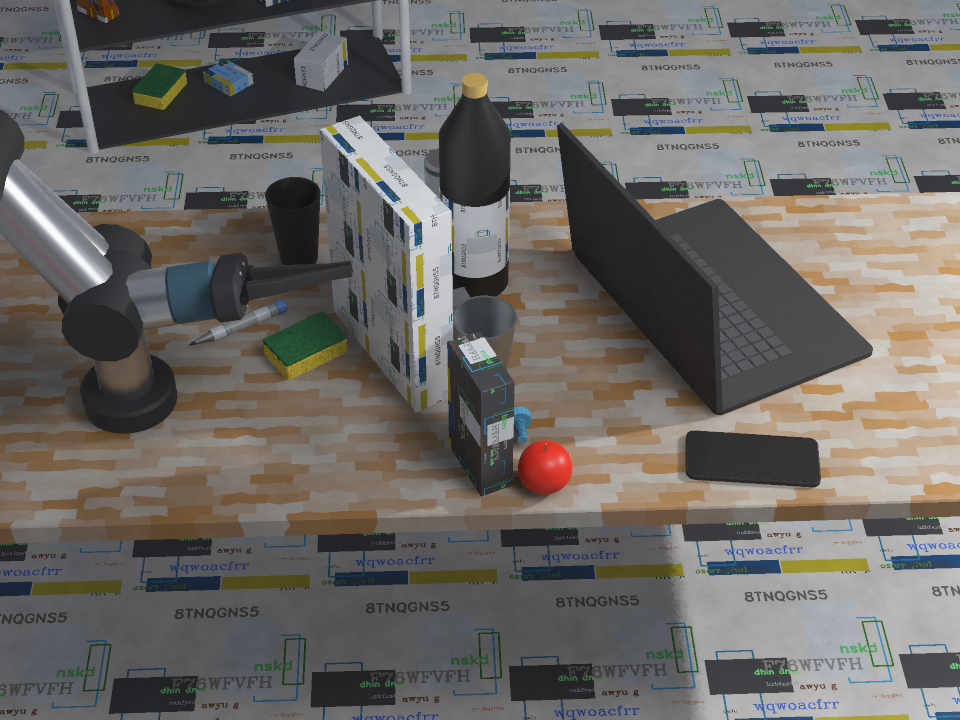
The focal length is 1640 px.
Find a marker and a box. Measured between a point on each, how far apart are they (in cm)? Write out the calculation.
Marker: at (243, 324), depth: about 208.1 cm
Box: at (480, 413), depth: about 179.3 cm
Gap across the image: about 31.7 cm
Depth gap = 208.1 - 179.3 = 28.8 cm
Distance = sqrt(gap across the image^2 + depth gap^2) = sqrt(31.7^2 + 28.8^2) = 42.8 cm
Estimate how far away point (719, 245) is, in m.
2.195
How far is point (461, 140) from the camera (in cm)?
196.9
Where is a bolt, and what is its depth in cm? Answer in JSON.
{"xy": [521, 423], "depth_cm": 194.4}
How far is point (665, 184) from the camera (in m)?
3.388
